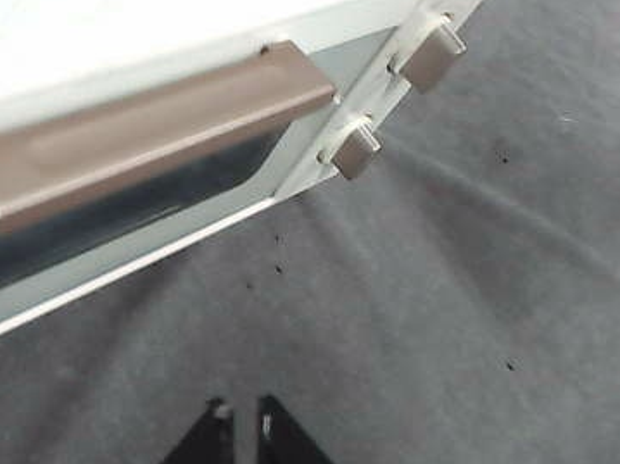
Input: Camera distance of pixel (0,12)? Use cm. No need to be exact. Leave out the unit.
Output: 21
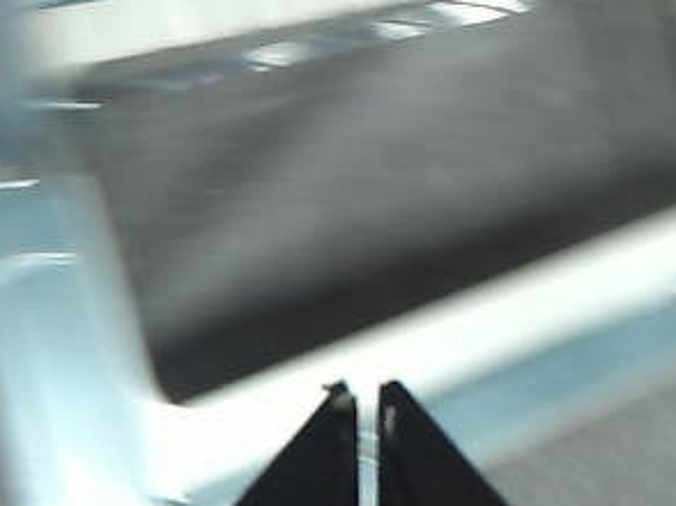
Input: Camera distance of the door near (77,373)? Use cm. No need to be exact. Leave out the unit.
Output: 25
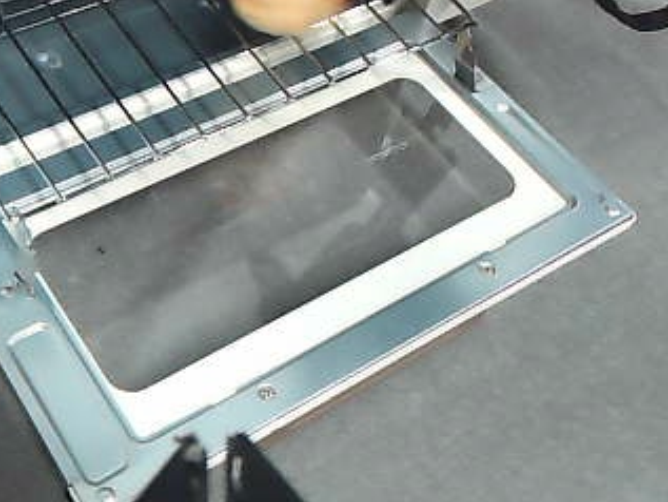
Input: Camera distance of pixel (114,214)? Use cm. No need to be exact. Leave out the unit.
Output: 46
